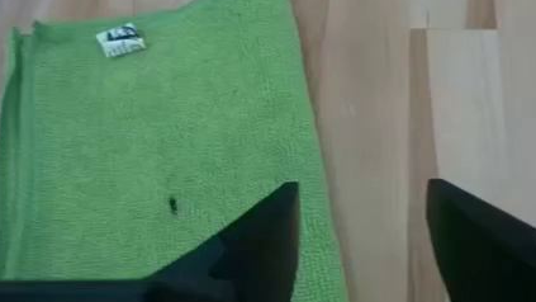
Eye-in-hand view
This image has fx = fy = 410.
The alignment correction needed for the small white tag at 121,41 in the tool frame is 11.6 centimeters left and 2.5 centimeters up.
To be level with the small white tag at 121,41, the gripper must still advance 11.9 centimeters.
